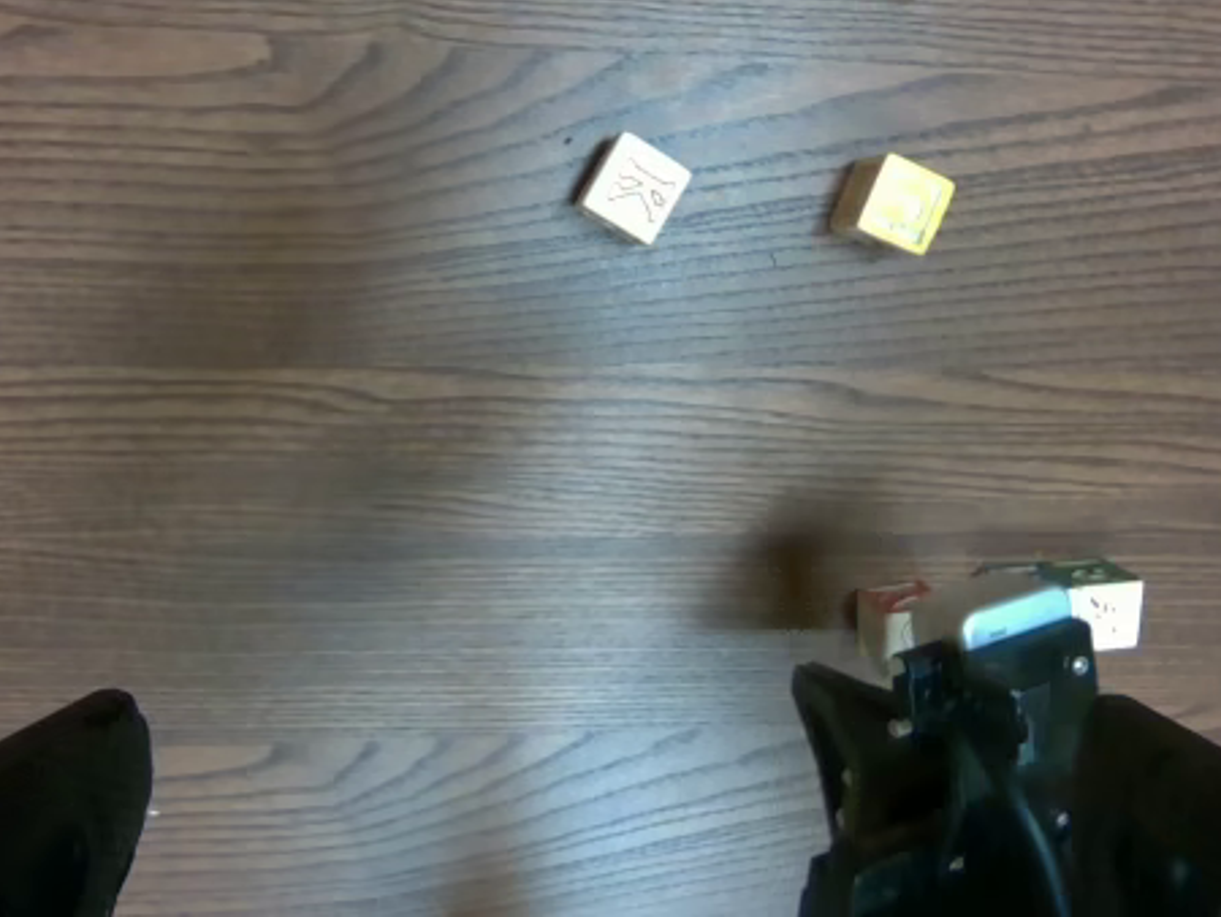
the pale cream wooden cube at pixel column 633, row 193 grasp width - 31 mm
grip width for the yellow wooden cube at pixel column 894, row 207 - 39 mm
